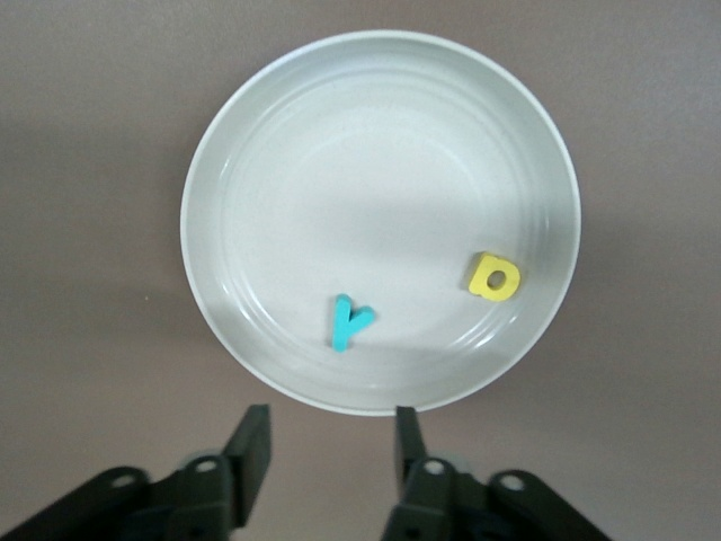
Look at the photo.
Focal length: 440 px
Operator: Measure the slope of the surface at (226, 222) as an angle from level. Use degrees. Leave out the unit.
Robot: 29
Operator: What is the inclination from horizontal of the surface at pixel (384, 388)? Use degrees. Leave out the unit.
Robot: 27
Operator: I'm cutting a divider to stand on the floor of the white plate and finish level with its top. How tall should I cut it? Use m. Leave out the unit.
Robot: 0.020
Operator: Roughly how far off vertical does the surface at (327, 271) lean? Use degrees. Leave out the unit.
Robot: 89
